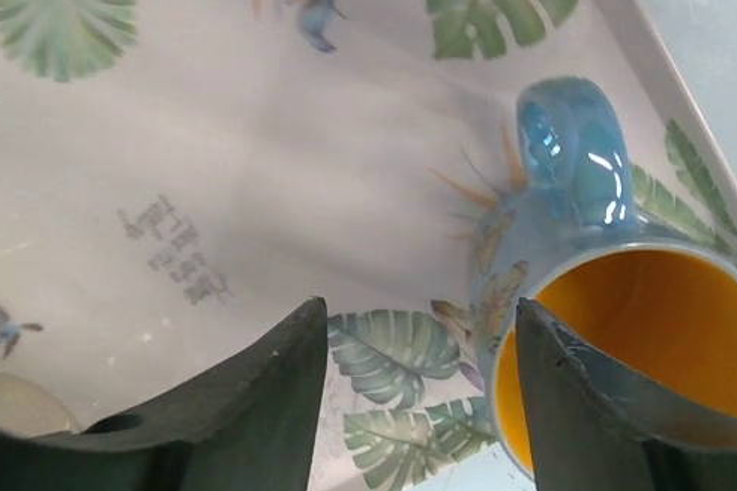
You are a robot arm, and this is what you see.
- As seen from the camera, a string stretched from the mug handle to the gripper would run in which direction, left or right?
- Left
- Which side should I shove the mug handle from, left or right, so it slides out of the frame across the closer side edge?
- Left
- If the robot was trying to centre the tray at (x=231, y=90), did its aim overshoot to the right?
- Yes
